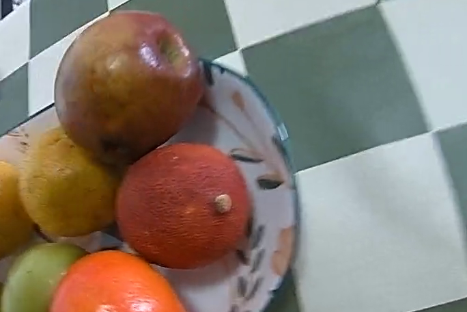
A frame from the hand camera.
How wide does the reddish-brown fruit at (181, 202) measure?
2.1 inches.
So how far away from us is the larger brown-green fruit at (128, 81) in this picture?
6.0 inches.
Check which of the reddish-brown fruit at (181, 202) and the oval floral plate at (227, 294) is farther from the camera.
The oval floral plate.
